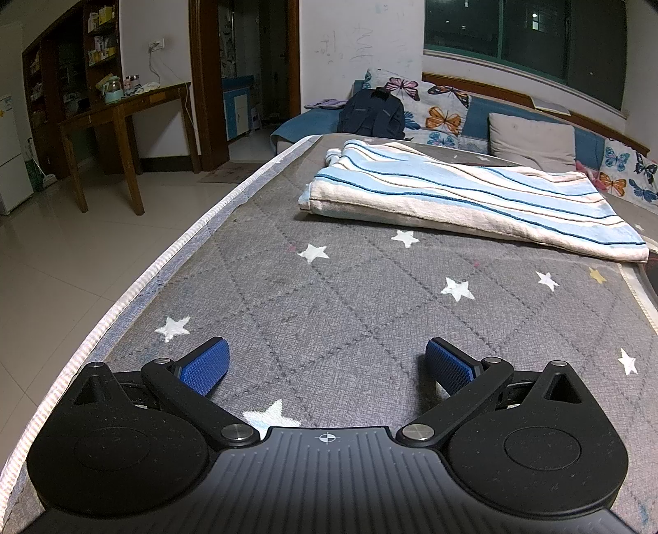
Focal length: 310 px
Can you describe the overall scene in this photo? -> A gripper with two dark jaws and blue pads faces a grey quilted surface patterned with stars, where a folded striped cloth lies. Behind it is a blue sofa with cushions and a dark bag, below a window. To the left are a tiled floor, a wooden table, shelves and a doorway.
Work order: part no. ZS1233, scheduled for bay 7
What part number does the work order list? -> ZS1233
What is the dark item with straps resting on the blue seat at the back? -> A backpack
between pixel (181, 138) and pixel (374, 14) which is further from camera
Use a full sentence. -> Of the two, pixel (181, 138) and pixel (374, 14), the farther is pixel (181, 138).
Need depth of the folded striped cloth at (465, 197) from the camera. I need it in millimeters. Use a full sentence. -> The depth at the folded striped cloth at (465, 197) is 266 mm.
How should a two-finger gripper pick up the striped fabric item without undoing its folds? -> Pinch all the layers together near the middle and lift slowly, keeping it level.
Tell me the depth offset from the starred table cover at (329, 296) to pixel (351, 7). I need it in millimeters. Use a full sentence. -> The camera's distance to pixel (351, 7) is greater than its distance to the starred table cover at (329, 296) by 1176 mm.
